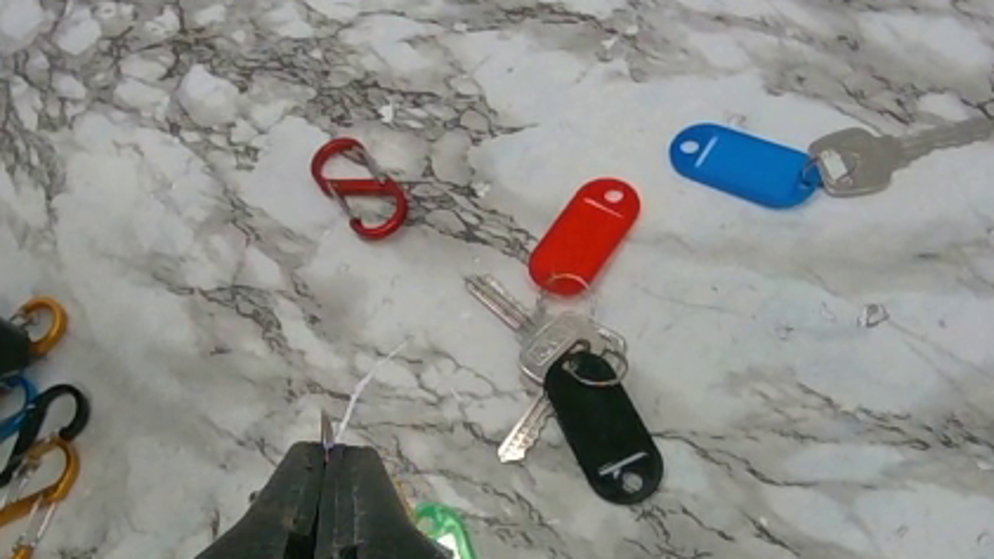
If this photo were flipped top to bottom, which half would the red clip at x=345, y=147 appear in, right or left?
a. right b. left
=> b.
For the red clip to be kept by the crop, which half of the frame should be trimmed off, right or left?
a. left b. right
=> b.
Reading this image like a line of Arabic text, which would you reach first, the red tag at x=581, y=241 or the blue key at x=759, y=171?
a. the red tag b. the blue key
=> b.
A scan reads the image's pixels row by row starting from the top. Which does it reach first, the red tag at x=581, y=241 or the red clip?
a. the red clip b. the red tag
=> a.
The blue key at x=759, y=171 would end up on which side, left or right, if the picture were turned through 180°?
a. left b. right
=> a.
